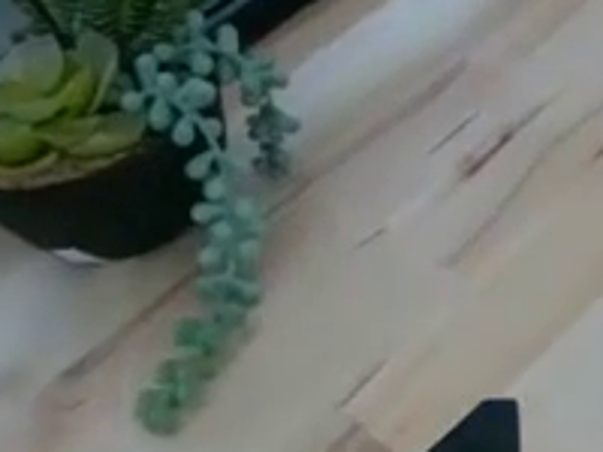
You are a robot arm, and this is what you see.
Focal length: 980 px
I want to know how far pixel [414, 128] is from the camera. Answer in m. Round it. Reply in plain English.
Seen from the camera, pixel [414, 128] lies at a depth of 0.40 m.
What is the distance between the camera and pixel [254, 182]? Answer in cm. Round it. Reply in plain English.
From the lens, pixel [254, 182] is about 41 cm away.
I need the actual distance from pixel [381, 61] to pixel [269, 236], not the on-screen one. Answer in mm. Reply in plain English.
The direct distance between pixel [381, 61] and pixel [269, 236] works out to 104 mm.
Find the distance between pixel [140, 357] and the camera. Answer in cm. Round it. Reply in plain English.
Pixel [140, 357] lies at roughly 36 cm from the camera.
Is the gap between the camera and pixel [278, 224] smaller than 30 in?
yes
